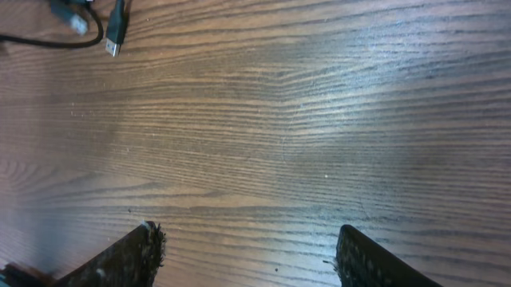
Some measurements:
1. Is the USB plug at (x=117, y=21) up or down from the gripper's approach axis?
up
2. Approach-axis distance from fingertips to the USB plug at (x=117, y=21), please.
17.7 cm
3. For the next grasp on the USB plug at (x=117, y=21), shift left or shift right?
left
